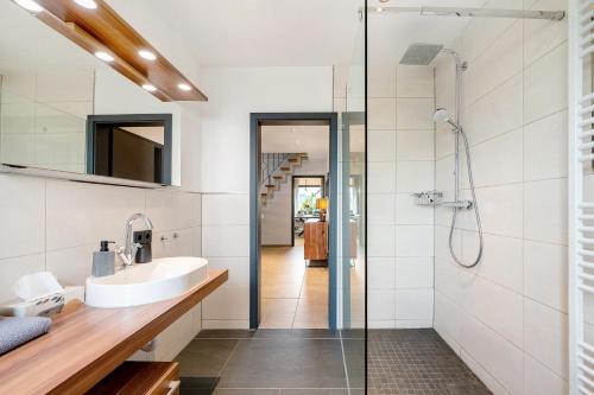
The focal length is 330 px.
| lens-to-soap dispenser located at (x=103, y=261) distance | 1.65 meters |
| distance from camera to the black door frame located at (x=257, y=205) | 2.89 meters |
| nearer item, point (x=76, y=65) vs the dark grey floor tile located at (x=285, y=364) | point (x=76, y=65) |
| point (x=523, y=244) or point (x=574, y=185) farther away | point (x=523, y=244) |
| point (x=84, y=116) depth value | 1.62 meters |
| point-to-point distance the soap dispenser located at (x=103, y=261)–the dark grey floor tile located at (x=285, y=364) | 1.41 meters |
